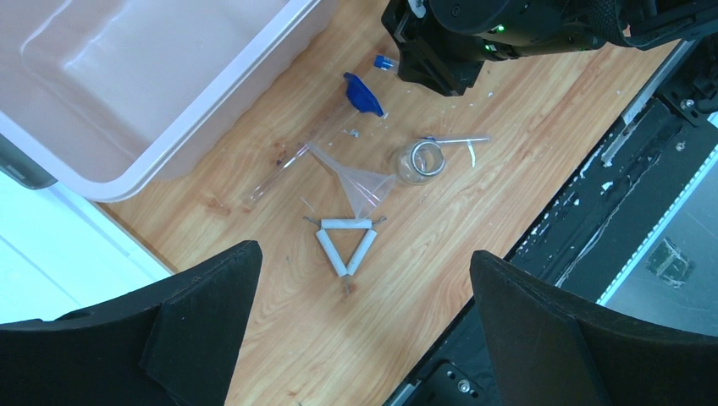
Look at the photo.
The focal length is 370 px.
Depth difference? the spot at (248,234) vs. the spot at (27,102). Roughly is fine.

122mm

What's the range from the camera to the spot at (262,205)? Roughly is fine.

397mm

Where along the depth axis is the spot at (180,172), counting from the camera? Roughly is fine.

362mm

The spot at (457,86) or the spot at (404,256), which one's closer?

the spot at (457,86)

